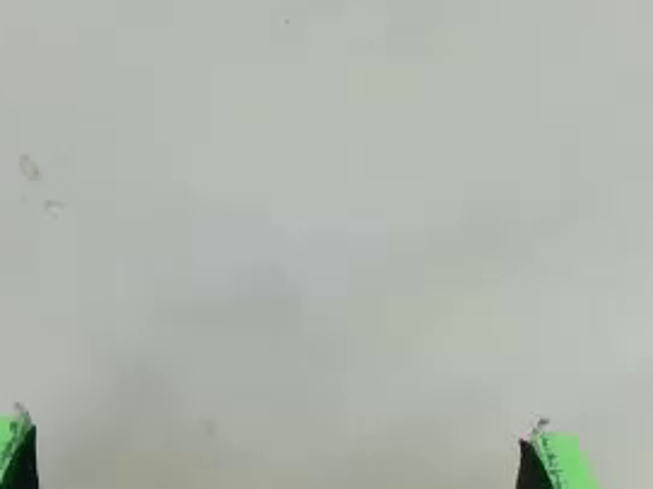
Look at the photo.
[request] Length of the straight line joining the spot at (x=30, y=196) and the spot at (x=249, y=148)?
A) 0.036 m
B) 0.066 m
[reply] B
[request] What's the z-distance of the spot at (x=136, y=25) from the camera?
A) 0.060 m
B) 0.122 m
C) 0.247 m
[reply] C
[request] Find the distance between the spot at (x=485, y=114) and the camera.
A) 0.068 m
B) 0.455 m
C) 0.242 m
D) 0.128 m
[reply] C
[request] Compute the depth of the spot at (x=280, y=25) in camera coordinates.
A) 0.149 m
B) 0.245 m
[reply] B
